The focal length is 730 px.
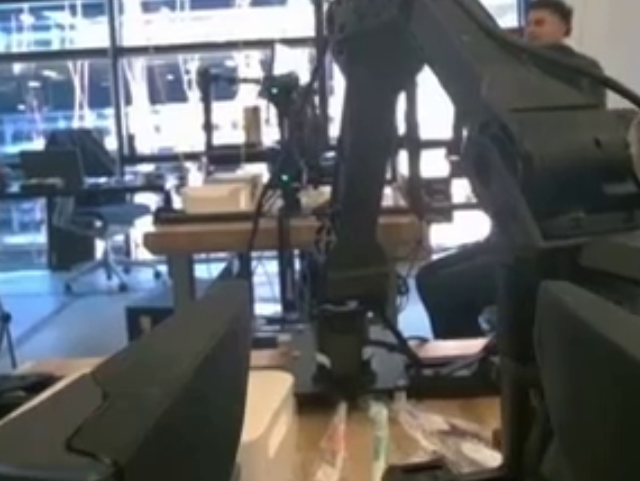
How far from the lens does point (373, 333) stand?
0.80 m

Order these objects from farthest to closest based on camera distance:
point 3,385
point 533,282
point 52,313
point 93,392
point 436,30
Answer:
point 52,313
point 3,385
point 436,30
point 533,282
point 93,392

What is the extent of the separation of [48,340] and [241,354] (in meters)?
3.76

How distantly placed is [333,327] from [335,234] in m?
0.12

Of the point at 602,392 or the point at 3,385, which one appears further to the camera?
the point at 3,385

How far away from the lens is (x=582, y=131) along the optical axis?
1.188ft

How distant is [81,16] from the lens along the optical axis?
4.52 m

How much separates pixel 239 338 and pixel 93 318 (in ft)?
13.25

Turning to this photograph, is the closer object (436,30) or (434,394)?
(436,30)

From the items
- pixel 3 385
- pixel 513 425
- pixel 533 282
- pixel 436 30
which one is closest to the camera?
pixel 533 282

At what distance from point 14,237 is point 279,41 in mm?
2000

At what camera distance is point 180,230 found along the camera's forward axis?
2054 millimetres

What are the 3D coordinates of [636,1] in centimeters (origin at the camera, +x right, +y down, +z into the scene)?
(185.4, -139.9, 410.2)

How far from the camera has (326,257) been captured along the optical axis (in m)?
0.68

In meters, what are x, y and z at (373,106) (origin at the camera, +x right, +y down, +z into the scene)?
(0.044, -0.108, 0.582)

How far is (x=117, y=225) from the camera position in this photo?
4424 mm

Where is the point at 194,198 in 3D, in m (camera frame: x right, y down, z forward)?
(-0.390, -0.133, 2.278)

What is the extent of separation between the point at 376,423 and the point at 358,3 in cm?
37.7

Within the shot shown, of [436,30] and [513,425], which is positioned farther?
[436,30]

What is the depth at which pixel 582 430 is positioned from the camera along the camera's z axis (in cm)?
9.2

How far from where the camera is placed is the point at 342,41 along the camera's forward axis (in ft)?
1.76

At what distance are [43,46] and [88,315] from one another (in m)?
1.79

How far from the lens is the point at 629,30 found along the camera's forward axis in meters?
4.13
